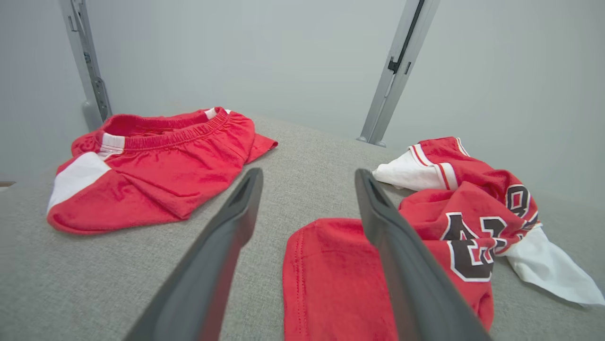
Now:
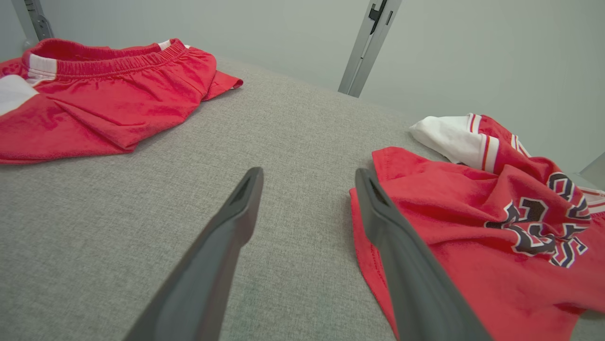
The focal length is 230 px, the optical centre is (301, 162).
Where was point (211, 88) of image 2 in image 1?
[251, 152]
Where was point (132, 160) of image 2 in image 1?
[187, 227]
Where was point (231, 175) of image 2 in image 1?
[273, 241]
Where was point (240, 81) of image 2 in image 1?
[275, 143]
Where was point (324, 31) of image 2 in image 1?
[347, 83]
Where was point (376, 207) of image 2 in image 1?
on the gripper
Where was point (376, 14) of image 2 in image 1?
[395, 65]
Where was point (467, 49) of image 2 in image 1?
[489, 91]
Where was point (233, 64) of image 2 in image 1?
[267, 122]
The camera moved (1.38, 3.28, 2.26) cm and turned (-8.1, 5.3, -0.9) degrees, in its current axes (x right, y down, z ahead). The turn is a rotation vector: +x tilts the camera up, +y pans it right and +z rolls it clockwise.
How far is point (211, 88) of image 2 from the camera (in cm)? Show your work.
In image 1: (251, 152)
Lens distortion: small
With the camera's turn undone = (251, 152) rotated by (8.1, -5.3, 0.9) degrees = (228, 117)
Parallax in y = 117 - 88 = 29 px
Pixels from centre = 117 - 162 = -45 px
Depth = (focal length * move down - pixels from centre * move ahead) / parallax = (230 * 3.28 - (-45) * 2.26) / 29 = (754.4 - (-101.7)) / 29 = 856.1 / 29 = 29.5 cm
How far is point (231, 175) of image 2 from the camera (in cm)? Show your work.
In image 1: (273, 241)
Lens distortion: small
With the camera's turn undone = (273, 241) rotated by (8.1, -5.3, 0.9) degrees = (252, 206)
Parallax in y = 206 - 175 = 31 px
Pixels from centre = 206 - 162 = 44 px
Depth = (focal length * move down - pixels from centre * move ahead) / parallax = (230 * 3.28 - 44 * 2.26) / 31 = (754.4 - 99.44) / 31 = 654.96 / 31 = 21.1 cm
